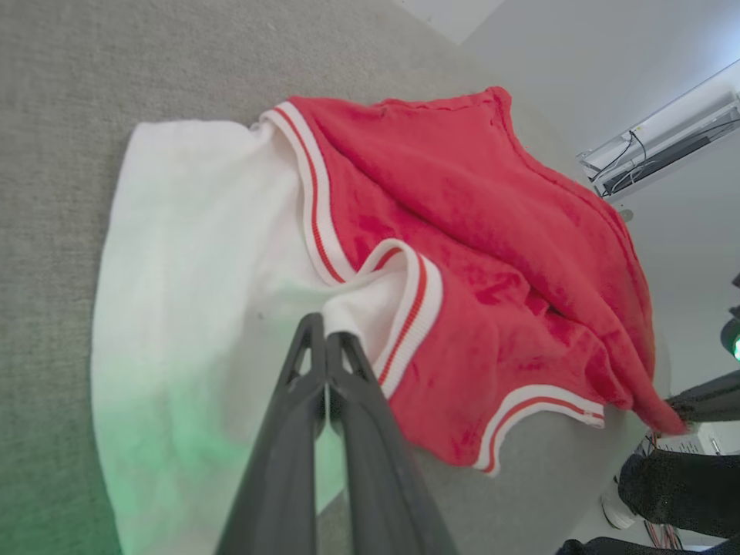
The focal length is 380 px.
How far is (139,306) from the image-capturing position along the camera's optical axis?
101 millimetres

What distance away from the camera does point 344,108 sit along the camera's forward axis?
0.177m

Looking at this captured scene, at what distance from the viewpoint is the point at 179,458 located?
0.097m

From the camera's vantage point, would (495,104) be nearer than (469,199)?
No

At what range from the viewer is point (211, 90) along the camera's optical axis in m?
0.150

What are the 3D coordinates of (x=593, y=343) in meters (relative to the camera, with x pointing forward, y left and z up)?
(0.264, -0.144, -0.043)

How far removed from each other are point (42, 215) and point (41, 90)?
46mm

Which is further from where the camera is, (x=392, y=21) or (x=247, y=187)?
(x=392, y=21)

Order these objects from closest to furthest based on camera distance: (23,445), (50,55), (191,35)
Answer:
1. (23,445)
2. (50,55)
3. (191,35)

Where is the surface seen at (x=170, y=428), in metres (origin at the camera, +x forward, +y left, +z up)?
(0.097, 0.053, -0.041)

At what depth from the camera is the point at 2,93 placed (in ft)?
0.321

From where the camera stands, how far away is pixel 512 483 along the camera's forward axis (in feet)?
0.662

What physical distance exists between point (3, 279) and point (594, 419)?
1.051 ft

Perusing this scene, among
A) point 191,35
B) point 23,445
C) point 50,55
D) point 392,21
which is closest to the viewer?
point 23,445

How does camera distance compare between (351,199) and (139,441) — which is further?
(351,199)

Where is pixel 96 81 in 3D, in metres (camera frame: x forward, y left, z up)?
(0.118, 0.095, 0.069)

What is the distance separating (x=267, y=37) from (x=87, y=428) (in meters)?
0.194

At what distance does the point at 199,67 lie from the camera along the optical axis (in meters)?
0.151

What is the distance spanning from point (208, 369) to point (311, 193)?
0.249 feet

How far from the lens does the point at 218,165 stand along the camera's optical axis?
12.6 cm

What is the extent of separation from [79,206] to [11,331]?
0.129 ft

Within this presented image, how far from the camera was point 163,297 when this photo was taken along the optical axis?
0.105 m

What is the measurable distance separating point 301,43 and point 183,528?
22.9cm
